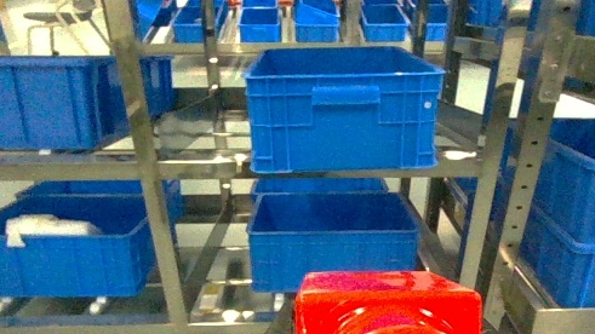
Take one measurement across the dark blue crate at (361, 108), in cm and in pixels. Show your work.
Actual span ≈ 30.1 cm
Opposite edges: (248, 112), (435, 106)
Span in pixels = √((435 - 248)² + (112 - 106)²) = 187 px
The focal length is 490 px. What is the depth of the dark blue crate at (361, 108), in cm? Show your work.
Depth = focal length × actual span / span in pixels = 490 × 30.1 / 187 = 78.9 cm
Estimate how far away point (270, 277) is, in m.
1.196
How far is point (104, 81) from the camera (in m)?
0.992
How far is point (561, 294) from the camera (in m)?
1.038
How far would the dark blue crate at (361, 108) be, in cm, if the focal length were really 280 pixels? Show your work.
Depth = focal length × actual span / span in pixels = 280 × 30.1 / 187 = 45.1 cm
